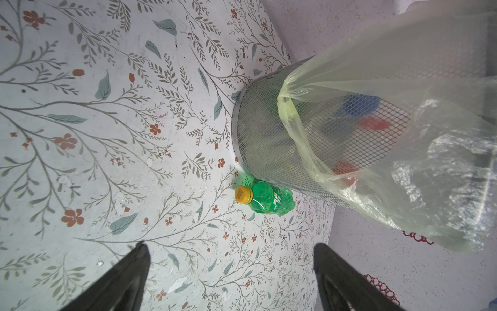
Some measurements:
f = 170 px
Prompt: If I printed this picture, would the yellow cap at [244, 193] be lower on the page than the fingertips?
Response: no

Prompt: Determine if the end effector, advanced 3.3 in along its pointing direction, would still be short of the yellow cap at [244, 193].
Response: yes

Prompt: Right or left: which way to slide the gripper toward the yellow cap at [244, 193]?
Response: right

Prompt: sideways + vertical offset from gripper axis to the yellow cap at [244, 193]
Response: right: 0.5 in, then down: 4.3 in

